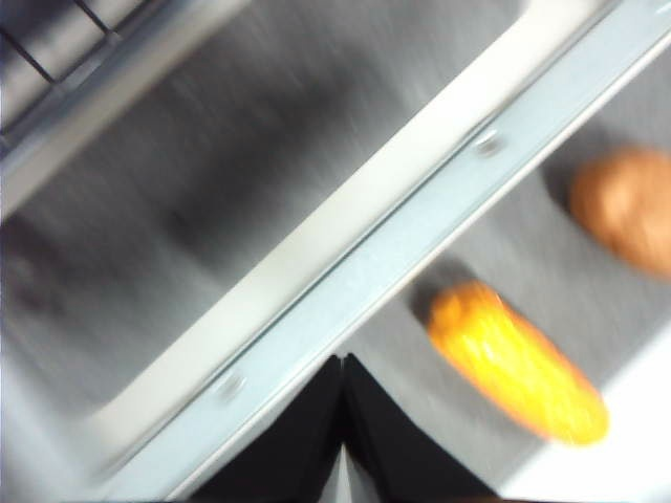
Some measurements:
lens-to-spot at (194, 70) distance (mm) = 246
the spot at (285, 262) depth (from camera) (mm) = 264
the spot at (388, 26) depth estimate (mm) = 256
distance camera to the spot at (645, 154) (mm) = 239
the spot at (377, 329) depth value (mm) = 278
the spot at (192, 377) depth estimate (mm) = 265
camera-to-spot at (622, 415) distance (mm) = 303
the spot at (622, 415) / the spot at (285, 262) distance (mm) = 234
